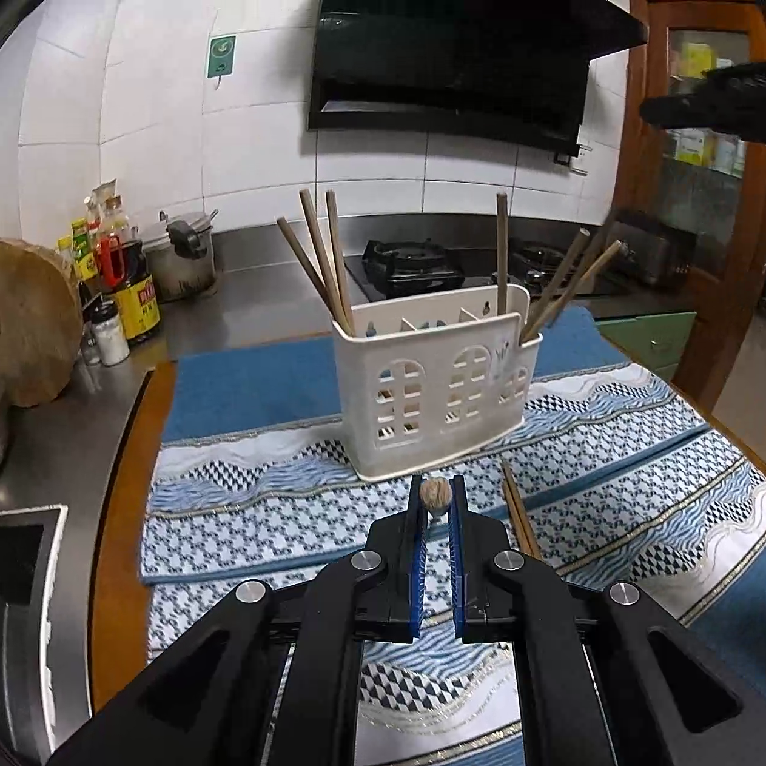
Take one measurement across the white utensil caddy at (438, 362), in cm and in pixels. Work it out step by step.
True span ≈ 15.7 cm
Opposite edges: (428, 294), (453, 459)
Span in the image = √((453 − 428)² + (459 − 294)²) = 167 px
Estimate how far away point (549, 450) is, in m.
0.374
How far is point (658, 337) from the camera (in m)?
1.027
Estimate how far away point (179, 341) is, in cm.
56.2
